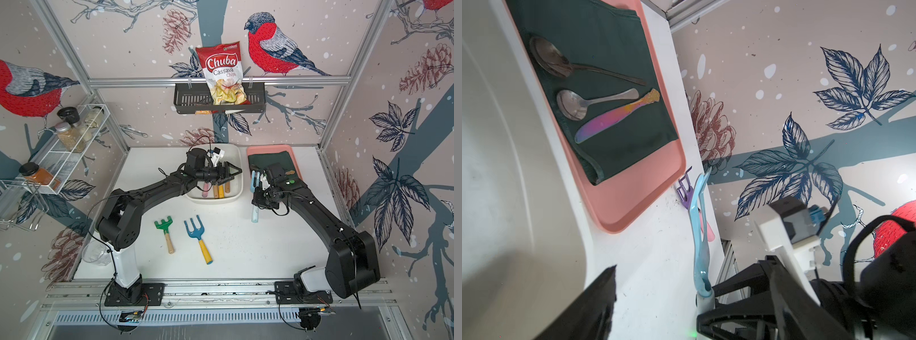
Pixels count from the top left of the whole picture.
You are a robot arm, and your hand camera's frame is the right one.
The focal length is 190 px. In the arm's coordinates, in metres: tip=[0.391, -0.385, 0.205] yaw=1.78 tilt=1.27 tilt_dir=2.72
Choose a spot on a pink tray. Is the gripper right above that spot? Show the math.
Pink tray: at (631, 191)
Where the gripper would land: (517, 266)
Error right in the picture ≈ 0.126 m
Error up in the picture ≈ 0.099 m
Picture right, in the arm's axes = (cos(yaw), sin(yaw)) = (cos(1.78), sin(1.78)) = (-0.208, 0.978)
Picture up, in the arm's axes = (-sin(yaw), cos(yaw)) = (-0.978, -0.208)
Move = error right × picture right + error up × picture up = 0.126 × (-0.208, 0.978) + 0.099 × (-0.978, -0.208) = (-0.123, 0.103) m
Goal = tip + move = (0.391, -0.385) + (-0.123, 0.103) = (0.268, -0.282) m
Length of the move = √((-0.123)² + 0.103²) = 0.160 m
Lined up (within 0.02 m)? 0.160 ≥ 0.02, so no
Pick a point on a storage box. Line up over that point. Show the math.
Storage box: at (513, 205)
Where the gripper would land: (517, 266)
Error right in the picture ≈ -0.021 m
Error up in the picture ≈ 0.046 m
Picture right, in the arm's axes = (cos(yaw), sin(yaw)) = (cos(1.78), sin(1.78)) = (-0.208, 0.978)
Picture up, in the arm's axes = (-sin(yaw), cos(yaw)) = (-0.978, -0.208)
Move = error right × picture right + error up × picture up = -0.021 × (-0.208, 0.978) + 0.046 × (-0.978, -0.208) = (-0.041, -0.030) m
Goal = tip + move = (0.391, -0.385) + (-0.041, -0.030) = (0.350, -0.415) m
Length of the move = √((-0.041)² + (-0.030)²) = 0.051 m
Lined up before the move (within 0.02 m)? 0.051 ≥ 0.02, so no
